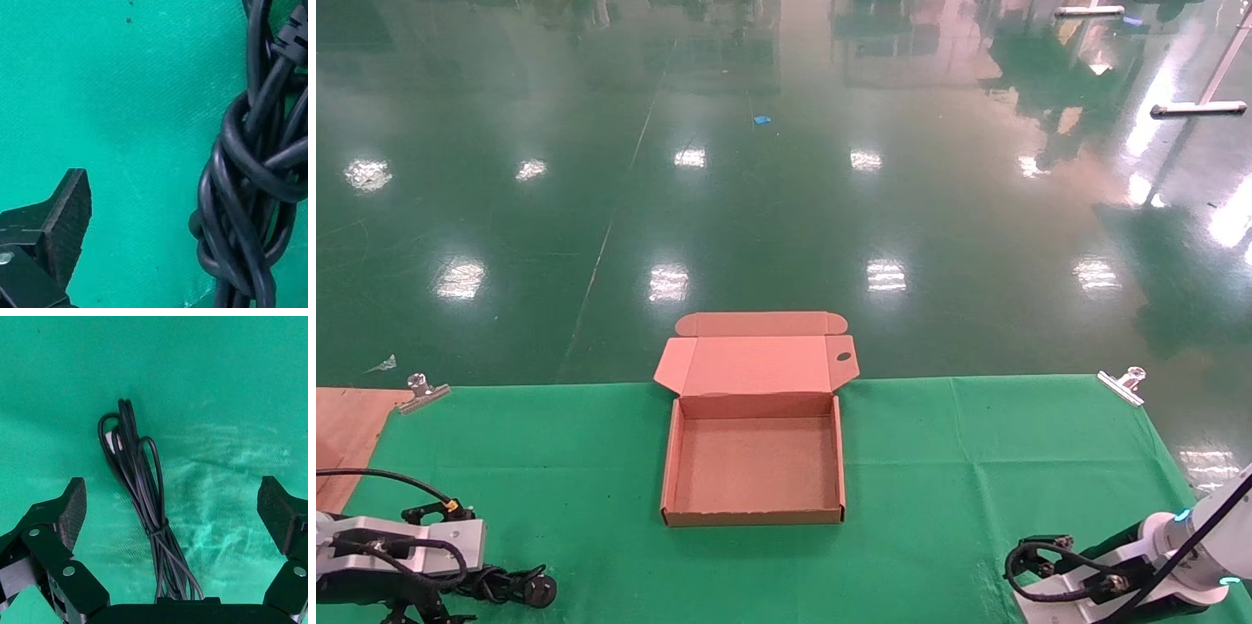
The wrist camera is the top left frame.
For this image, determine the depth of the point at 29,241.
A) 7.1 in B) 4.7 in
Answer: B
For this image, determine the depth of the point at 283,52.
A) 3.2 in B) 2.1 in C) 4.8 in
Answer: C
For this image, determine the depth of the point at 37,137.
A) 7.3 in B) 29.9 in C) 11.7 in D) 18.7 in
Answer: A
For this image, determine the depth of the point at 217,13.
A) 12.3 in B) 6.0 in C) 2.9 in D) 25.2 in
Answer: B
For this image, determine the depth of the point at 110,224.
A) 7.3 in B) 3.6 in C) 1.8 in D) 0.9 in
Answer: A
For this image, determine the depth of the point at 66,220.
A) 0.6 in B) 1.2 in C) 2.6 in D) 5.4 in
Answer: D
